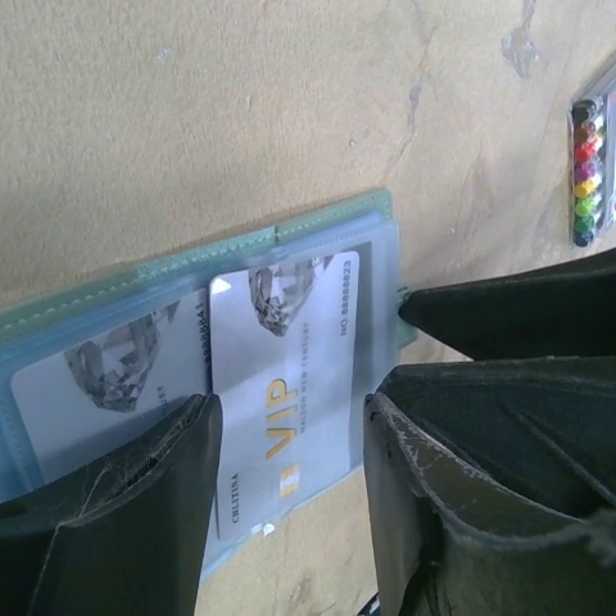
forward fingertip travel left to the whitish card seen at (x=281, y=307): 31 mm
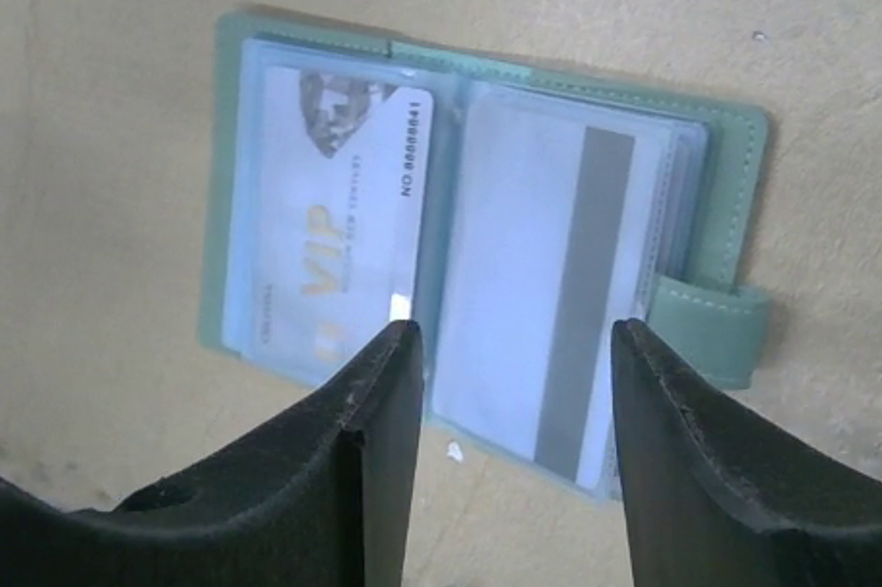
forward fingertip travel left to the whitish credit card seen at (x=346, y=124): 84 mm
